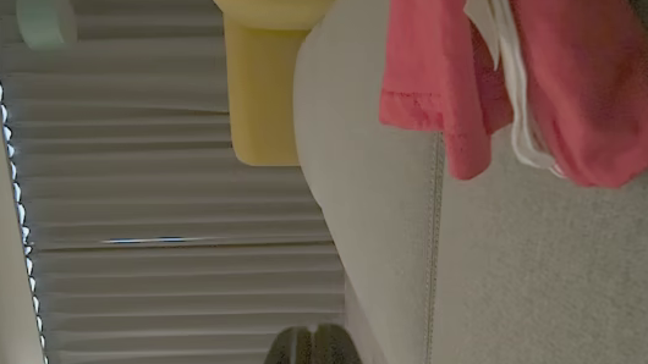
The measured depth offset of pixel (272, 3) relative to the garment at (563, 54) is 1.6 m.
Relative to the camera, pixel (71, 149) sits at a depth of 3.7 m.
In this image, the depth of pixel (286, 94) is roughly 2.9 m.
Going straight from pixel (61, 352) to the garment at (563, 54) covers 4.3 m.
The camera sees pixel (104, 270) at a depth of 3.9 m.
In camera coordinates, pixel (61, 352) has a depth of 3.9 m.
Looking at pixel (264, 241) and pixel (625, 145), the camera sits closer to pixel (625, 145).
